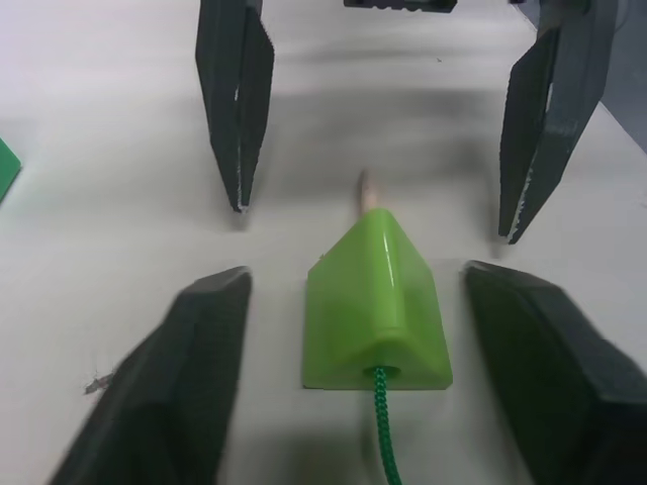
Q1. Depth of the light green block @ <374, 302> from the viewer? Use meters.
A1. 0.08 m

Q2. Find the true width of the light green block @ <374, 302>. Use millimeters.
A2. 30 mm

